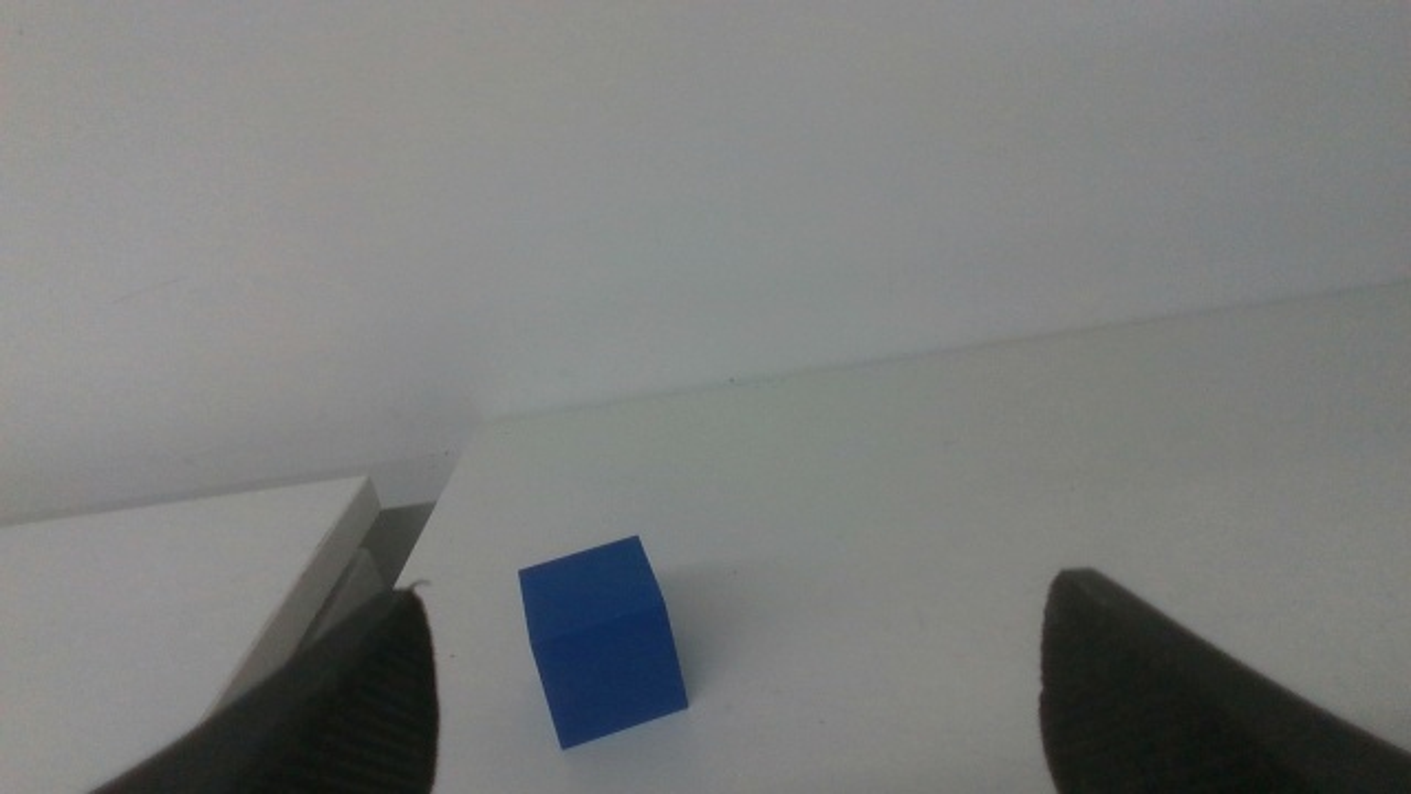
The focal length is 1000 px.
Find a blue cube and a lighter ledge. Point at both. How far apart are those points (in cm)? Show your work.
Blue cube: at (600, 642), depth ≈ 35.9 cm
Lighter ledge: at (179, 585), depth ≈ 54.0 cm
Offset across the image ≈ 24.8 cm
Depth offset = 54.0 - 35.9 = 18.1 cm
Total distance = √(offset across the image² + depth offset²) = √(24.8² + 18.1²) = 30.7 cm
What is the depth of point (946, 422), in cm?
55.6
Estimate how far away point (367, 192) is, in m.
0.60
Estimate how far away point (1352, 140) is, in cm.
57.3
